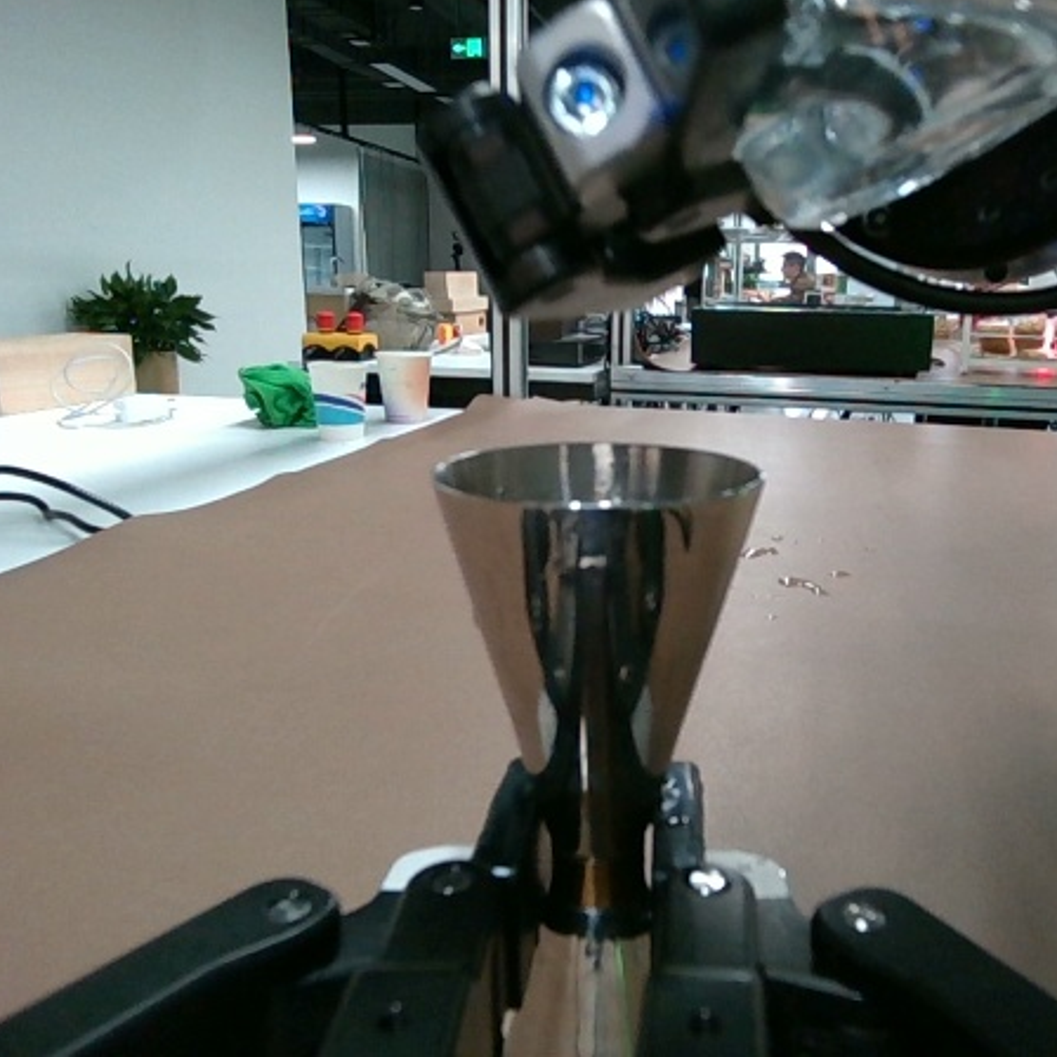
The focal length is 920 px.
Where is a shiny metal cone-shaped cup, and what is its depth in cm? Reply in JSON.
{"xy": [595, 548], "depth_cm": 10.9}
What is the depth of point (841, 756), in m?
0.353
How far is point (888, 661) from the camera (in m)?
0.445
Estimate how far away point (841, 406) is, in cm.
177.2
